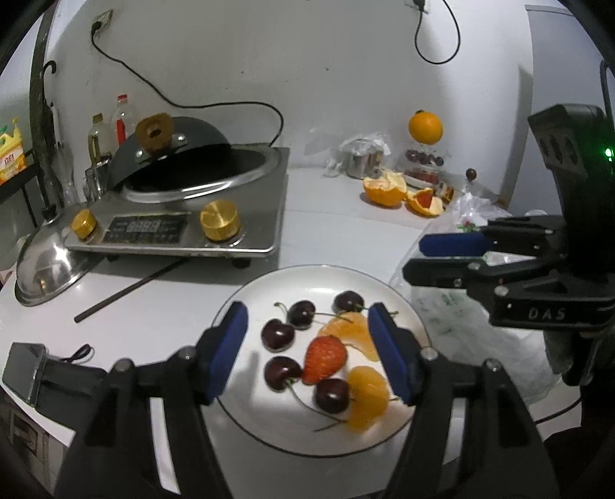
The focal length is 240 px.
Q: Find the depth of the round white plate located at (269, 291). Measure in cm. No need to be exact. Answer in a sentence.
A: Relative to the camera, the round white plate located at (269, 291) sits at a depth of 23 cm.
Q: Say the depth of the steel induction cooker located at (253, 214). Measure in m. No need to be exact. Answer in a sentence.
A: Seen from the camera, the steel induction cooker located at (253, 214) lies at a depth of 0.25 m.
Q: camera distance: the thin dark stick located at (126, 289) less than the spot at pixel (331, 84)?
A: yes
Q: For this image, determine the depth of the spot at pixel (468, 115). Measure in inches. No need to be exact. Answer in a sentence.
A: The spot at pixel (468, 115) appears at a camera distance of 23 in.
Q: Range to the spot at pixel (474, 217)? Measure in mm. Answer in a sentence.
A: The z-distance from the camera to the spot at pixel (474, 217) is 280 mm.
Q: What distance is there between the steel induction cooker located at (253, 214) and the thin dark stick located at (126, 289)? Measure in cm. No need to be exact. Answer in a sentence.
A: As the crow flies, the steel induction cooker located at (253, 214) to the thin dark stick located at (126, 289) is 20 cm.
